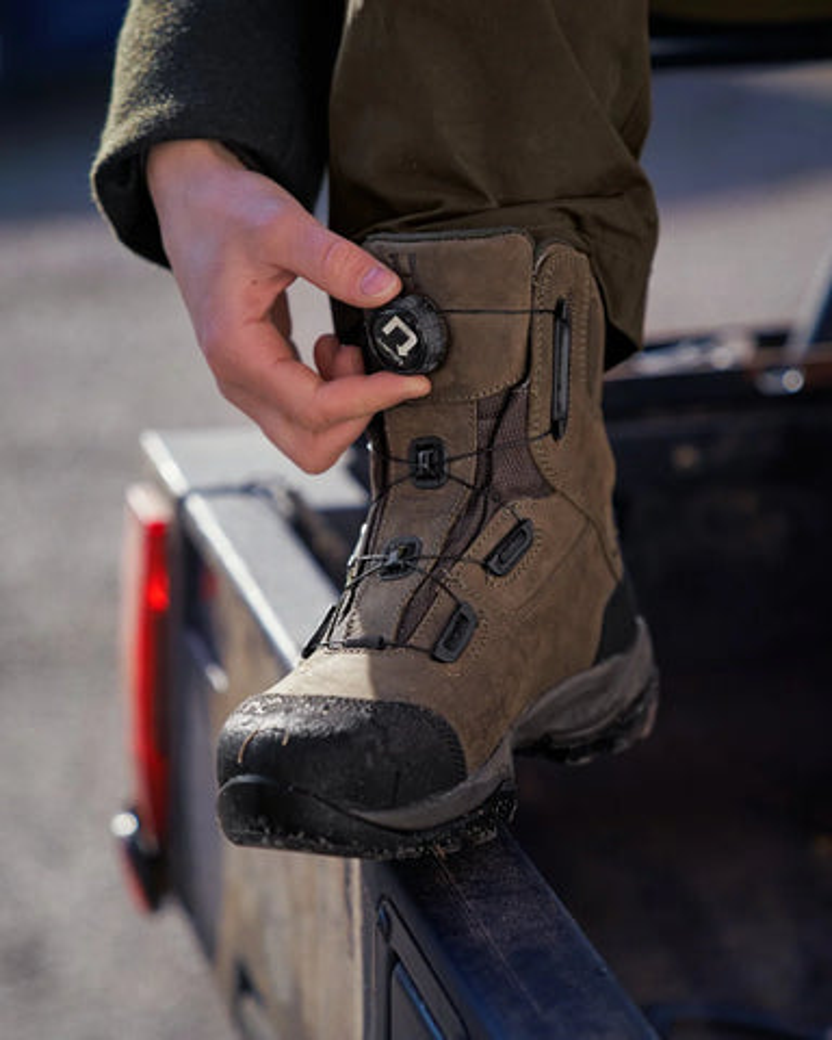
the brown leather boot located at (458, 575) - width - 13 centimeters
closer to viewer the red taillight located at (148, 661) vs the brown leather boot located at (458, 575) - the brown leather boot
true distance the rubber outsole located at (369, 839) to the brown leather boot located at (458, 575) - 14 centimeters
